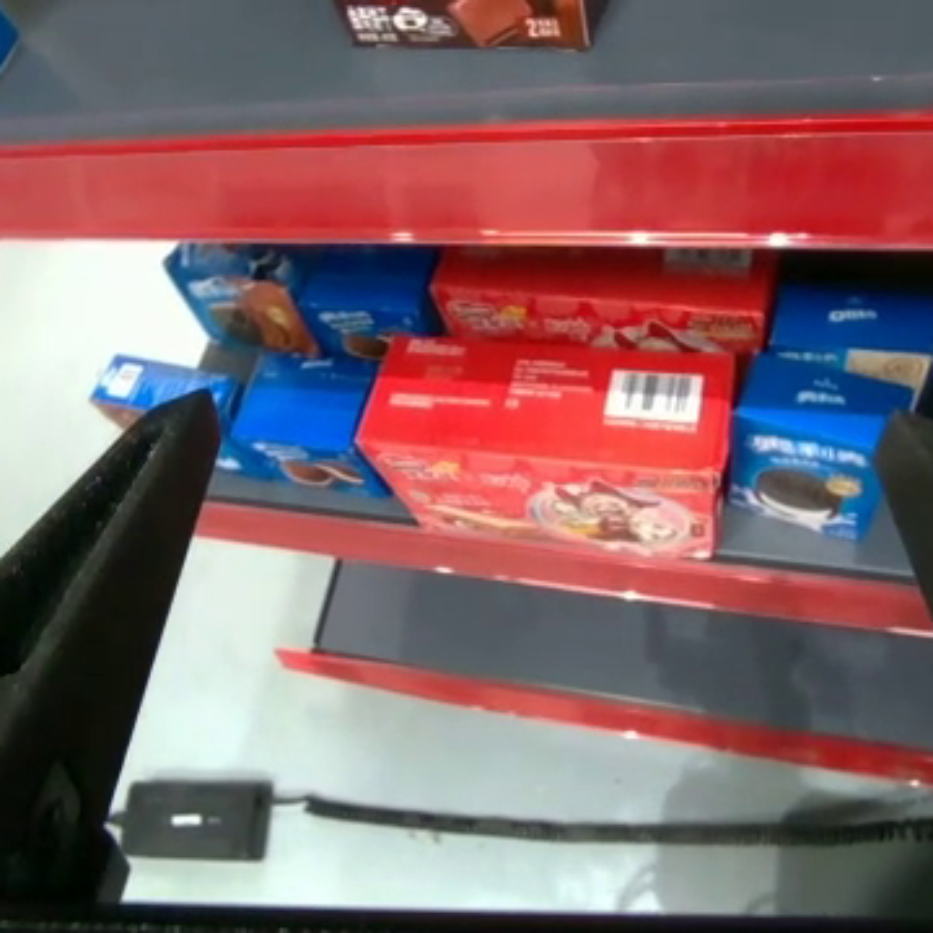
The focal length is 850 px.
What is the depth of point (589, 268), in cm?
58.2
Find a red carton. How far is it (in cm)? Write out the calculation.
Location: (550, 444)
Endpoints: (358, 439), (723, 456)
Apparent size = sqrt((723 - 358)^2 + (456 - 439)^2) = 365 px
True size: about 23.7 cm
Distance from the camera = focal length * true size / apparent size = 850 * 23.7 / 365 = 55.2 cm
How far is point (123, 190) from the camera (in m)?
0.337
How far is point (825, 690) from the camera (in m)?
0.972
